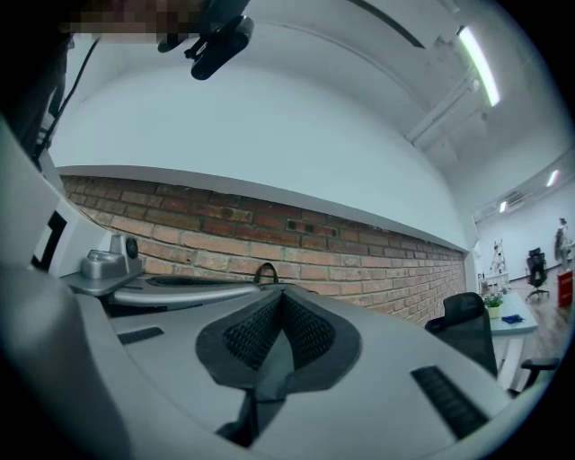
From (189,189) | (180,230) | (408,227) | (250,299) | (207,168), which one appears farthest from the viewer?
(408,227)

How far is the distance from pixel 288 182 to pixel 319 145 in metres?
0.278

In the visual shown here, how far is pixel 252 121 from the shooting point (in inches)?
18.79

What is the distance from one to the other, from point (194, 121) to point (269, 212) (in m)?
0.488

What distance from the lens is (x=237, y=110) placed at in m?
0.484

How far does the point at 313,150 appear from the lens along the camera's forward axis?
0.502m

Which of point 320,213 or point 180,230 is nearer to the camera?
point 180,230

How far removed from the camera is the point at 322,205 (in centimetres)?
46.8

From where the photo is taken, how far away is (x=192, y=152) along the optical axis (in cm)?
36.2

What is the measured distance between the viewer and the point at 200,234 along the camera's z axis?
0.424m

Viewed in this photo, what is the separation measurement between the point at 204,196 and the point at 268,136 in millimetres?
335

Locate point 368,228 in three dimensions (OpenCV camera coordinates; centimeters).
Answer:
(43.3, 2.3, 62.9)

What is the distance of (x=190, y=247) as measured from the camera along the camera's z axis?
0.401 m

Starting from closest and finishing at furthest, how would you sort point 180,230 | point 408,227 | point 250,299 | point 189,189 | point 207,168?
point 250,299
point 207,168
point 180,230
point 189,189
point 408,227

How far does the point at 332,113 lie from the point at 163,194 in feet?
3.388

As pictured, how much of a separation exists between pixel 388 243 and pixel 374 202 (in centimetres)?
31.3

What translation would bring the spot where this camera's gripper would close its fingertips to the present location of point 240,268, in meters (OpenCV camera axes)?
(-0.137, 0.092, 0.317)

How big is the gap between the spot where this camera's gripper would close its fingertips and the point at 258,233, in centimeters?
38.3

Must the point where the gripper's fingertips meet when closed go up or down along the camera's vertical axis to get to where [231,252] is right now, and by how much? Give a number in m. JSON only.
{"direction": "down", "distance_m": 0.043}

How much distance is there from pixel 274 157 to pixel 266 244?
30.3 cm

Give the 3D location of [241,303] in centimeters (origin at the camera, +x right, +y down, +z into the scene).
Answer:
(-2.9, 5.3, 8.1)

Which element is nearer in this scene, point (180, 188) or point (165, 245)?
point (165, 245)

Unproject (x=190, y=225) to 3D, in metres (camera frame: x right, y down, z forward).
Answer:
(-0.326, 0.006, 0.422)

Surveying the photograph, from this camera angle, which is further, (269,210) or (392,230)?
(392,230)

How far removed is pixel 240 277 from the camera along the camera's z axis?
1.364 ft

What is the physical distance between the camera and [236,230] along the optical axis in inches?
18.19

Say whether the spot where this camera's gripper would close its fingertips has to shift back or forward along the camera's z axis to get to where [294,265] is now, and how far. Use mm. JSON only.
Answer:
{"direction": "forward", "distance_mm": 368}
